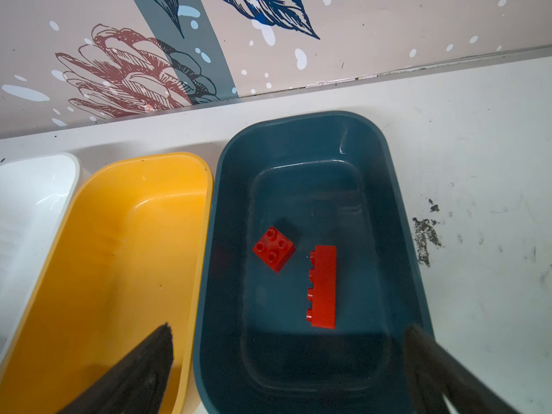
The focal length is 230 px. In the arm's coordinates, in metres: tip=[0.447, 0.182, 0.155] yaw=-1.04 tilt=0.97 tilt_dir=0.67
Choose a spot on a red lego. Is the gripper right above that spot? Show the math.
Red lego: at (324, 255)
Going straight down, the gripper lands at: (316, 335)
Offset right in the picture ≈ 0.014 m
Offset up in the picture ≈ 0.060 m
Picture right, in the arm's axes = (cos(yaw), sin(yaw)) = (cos(-1.04), sin(-1.04)) = (0.506, -0.862)
Picture up, in the arm's axes = (-sin(yaw), cos(yaw)) = (0.862, 0.506)
Move = offset right × picture right + offset up × picture up = 0.014 × (0.506, -0.862) + 0.060 × (0.862, 0.506) = (0.059, 0.018) m
Goal = tip + move = (0.447, 0.182) + (0.059, 0.018) = (0.506, 0.200) m
Length of the move = √(0.059² + 0.018²) = 0.062 m
Lined up (within 0.02 m)? 0.062 ≥ 0.02, so no
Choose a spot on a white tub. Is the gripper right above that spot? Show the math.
White tub: at (21, 210)
Going straight down, the gripper lands at: (316, 335)
Offset right in the picture ≈ -0.404 m
Offset up in the picture ≈ 0.149 m
Picture right, in the arm's axes = (cos(yaw), sin(yaw)) = (cos(-1.04), sin(-1.04)) = (0.506, -0.862)
Picture up, in the arm's axes = (-sin(yaw), cos(yaw)) = (0.862, 0.506)
Move = offset right × picture right + offset up × picture up = -0.404 × (0.506, -0.862) + 0.149 × (0.862, 0.506) = (-0.076, 0.424) m
Goal = tip + move = (0.447, 0.182) + (-0.076, 0.424) = (0.371, 0.606) m
Length of the move = √((-0.076)² + 0.424²) = 0.431 m
Lined up (within 0.02 m)? 0.431 ≥ 0.02, so no
